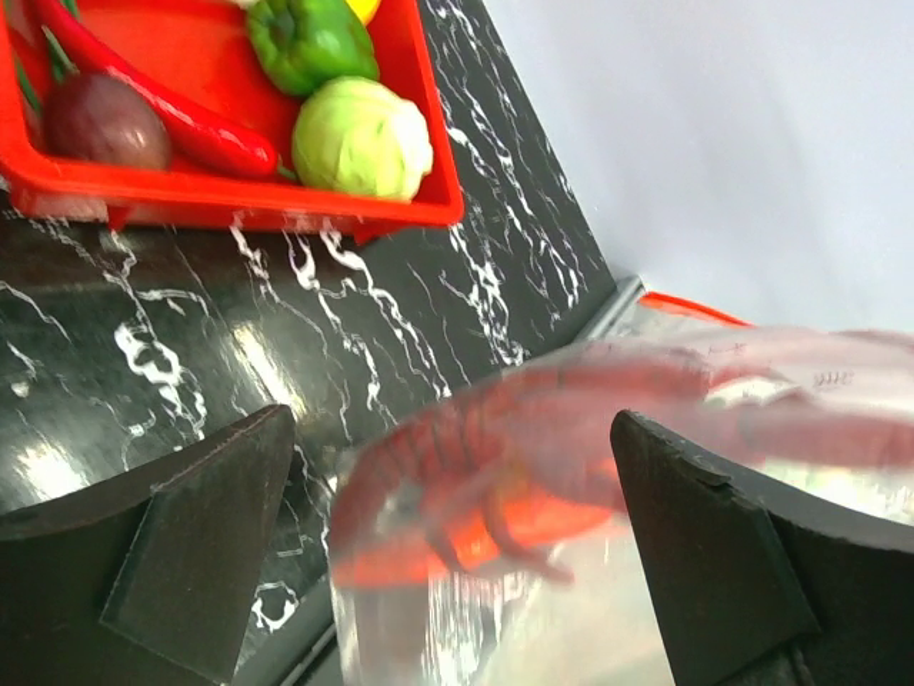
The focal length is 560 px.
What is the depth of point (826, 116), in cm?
60.1
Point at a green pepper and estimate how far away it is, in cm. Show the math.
Position in the image: (309, 43)
Edges: (257, 54), (365, 28)
Size in the image = √((365 − 257)² + (54 − 28)²) = 111 px
Physical size ≈ 8.1 cm
Distance from the camera = focal length × physical size ÷ size in the image = 560 × 8.1 ÷ 111 = 40.9 cm
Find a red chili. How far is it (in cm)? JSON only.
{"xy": [220, 143], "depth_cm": 34.6}
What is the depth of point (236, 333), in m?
0.365
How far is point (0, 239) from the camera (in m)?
0.285
